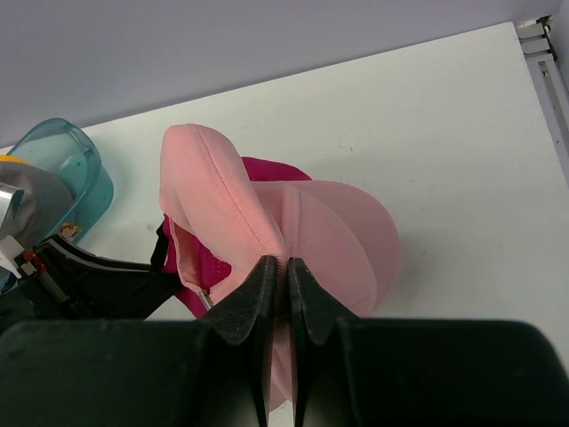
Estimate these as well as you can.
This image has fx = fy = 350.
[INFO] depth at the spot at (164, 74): 25 inches
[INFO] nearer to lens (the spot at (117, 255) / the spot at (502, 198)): the spot at (502, 198)
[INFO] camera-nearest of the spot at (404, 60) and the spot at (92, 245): the spot at (404, 60)
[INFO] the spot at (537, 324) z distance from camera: 15 inches
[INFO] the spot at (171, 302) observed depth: 21 inches
